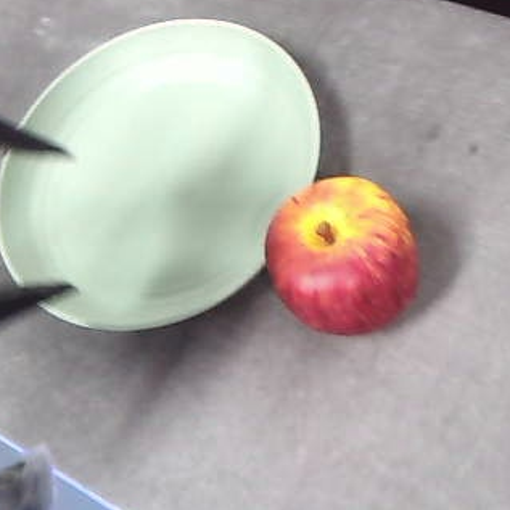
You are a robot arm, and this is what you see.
What gripper opening do I need for the apple? Answer: 6.8 centimeters
From this vantage point, how far off is the apple? Answer: Somewhere near 31.6 centimeters.
